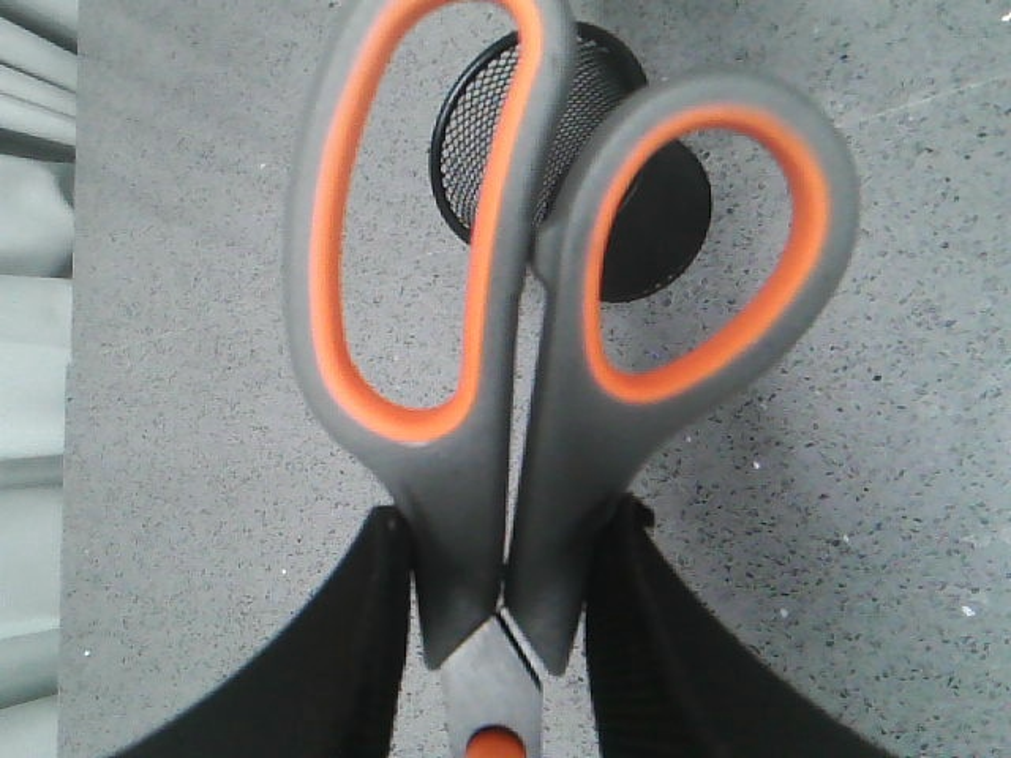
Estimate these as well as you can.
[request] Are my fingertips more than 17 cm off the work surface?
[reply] yes
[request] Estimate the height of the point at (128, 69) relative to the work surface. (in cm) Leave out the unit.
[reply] 0.0
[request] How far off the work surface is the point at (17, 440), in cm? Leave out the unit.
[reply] 2.7
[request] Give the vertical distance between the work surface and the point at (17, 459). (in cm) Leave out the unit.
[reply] 2.3
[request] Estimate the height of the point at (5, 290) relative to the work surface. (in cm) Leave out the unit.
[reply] 4.4
